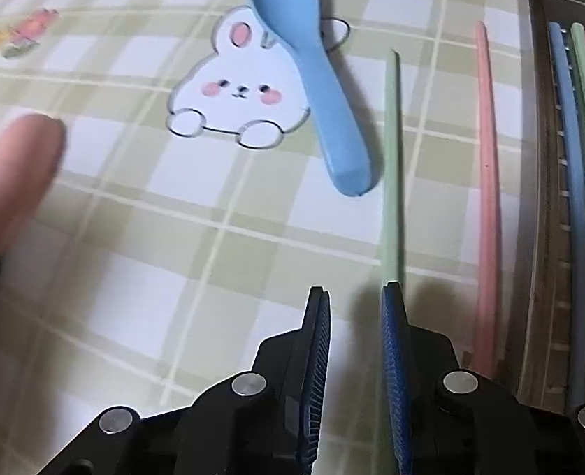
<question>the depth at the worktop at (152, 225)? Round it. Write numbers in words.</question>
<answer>Seventeen centimetres.</answer>
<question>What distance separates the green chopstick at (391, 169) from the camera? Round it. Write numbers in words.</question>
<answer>Seventeen centimetres.</answer>
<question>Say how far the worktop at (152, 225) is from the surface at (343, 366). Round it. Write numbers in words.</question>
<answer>Nine centimetres.</answer>
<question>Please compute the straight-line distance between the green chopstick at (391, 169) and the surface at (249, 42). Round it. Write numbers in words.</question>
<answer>Eleven centimetres.</answer>
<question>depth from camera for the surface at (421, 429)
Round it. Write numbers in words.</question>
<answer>Seven centimetres.</answer>
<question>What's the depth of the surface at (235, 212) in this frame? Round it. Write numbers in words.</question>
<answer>Seventeen centimetres.</answer>
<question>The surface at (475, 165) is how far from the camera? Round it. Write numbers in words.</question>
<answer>Sixteen centimetres.</answer>
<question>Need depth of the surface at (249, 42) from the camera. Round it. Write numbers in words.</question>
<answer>Twenty-one centimetres.</answer>
